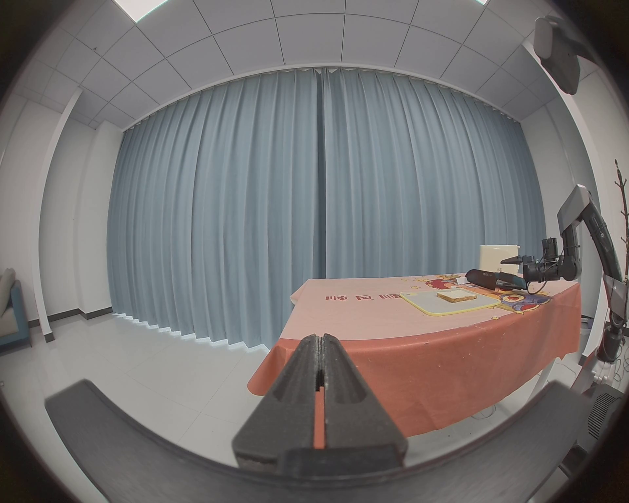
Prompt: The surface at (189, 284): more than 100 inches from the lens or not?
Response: No.

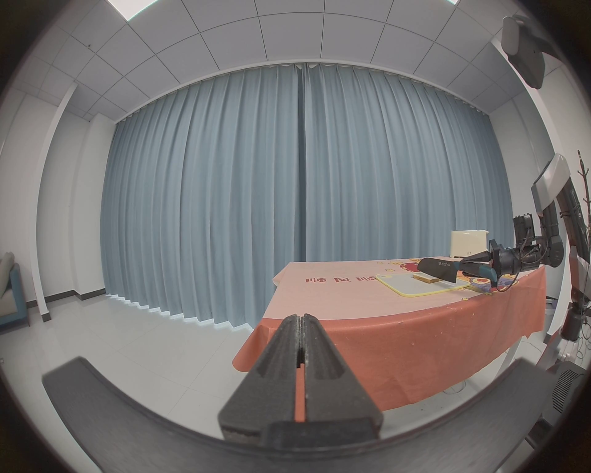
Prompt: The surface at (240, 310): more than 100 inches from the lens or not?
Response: No.

